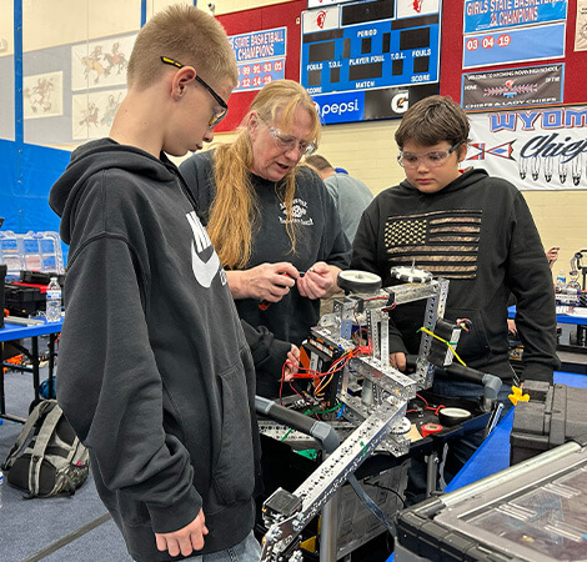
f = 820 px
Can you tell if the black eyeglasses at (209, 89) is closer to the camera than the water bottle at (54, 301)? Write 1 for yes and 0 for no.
1
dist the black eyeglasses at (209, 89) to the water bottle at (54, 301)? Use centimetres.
225.5 centimetres.
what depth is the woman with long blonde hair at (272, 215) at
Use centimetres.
206.1 centimetres.
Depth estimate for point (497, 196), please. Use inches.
83.3 inches.
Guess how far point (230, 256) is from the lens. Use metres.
1.983 metres.
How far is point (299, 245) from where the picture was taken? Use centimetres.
209.0 centimetres.
